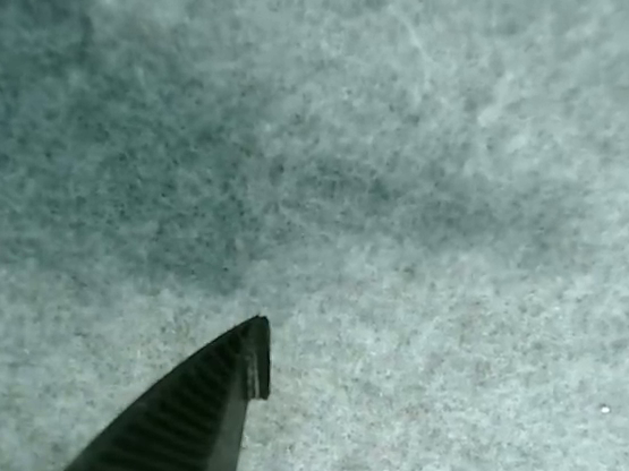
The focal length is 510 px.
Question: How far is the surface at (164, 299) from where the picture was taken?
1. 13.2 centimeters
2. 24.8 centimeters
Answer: 1.

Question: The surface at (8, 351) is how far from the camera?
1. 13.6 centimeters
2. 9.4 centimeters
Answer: 1.

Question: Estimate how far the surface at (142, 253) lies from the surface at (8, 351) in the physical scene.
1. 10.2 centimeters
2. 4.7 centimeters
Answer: 2.

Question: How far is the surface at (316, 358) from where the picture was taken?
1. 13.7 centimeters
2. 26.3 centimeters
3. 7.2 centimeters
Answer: 1.

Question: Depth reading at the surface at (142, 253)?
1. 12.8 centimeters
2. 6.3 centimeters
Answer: 1.

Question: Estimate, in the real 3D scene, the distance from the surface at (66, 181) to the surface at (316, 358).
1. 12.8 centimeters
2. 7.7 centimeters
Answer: 2.

